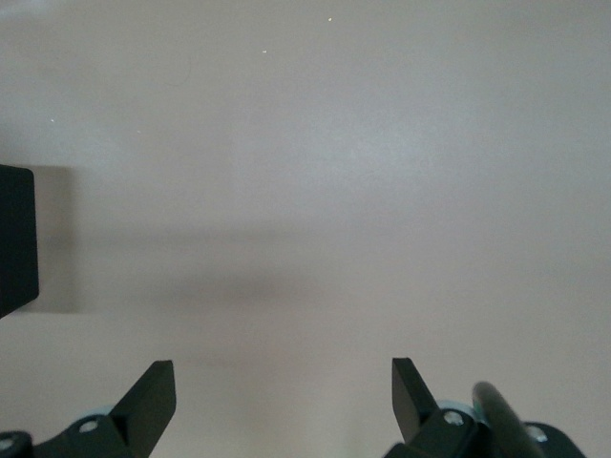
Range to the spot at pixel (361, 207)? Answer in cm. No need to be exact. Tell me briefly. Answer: Estimated at 62 centimetres.
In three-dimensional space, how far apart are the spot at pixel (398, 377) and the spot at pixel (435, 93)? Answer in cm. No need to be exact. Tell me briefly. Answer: ~56 centimetres
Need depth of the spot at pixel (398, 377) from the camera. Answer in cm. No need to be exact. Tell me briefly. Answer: I'd estimate 14 centimetres.
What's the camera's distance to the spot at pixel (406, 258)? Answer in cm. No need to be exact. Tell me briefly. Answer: Roughly 63 centimetres.
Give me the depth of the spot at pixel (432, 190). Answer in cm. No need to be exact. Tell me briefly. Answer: Somewhere near 61 centimetres.
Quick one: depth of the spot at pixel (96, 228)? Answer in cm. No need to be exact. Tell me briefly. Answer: 62 centimetres or so.
